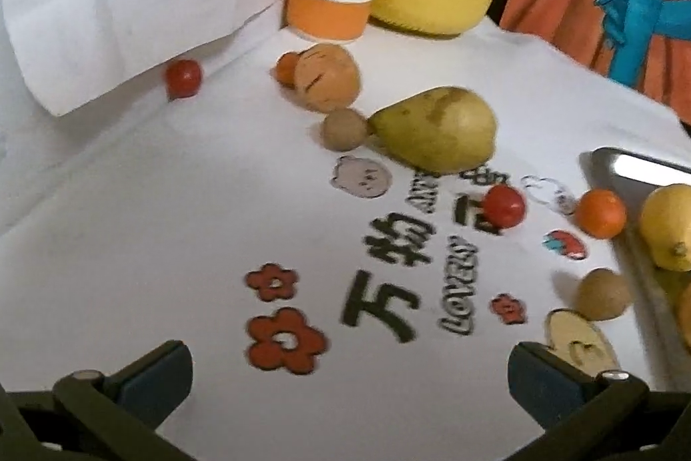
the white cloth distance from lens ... 199 millimetres
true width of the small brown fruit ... 28 millimetres
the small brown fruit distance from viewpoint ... 284 millimetres
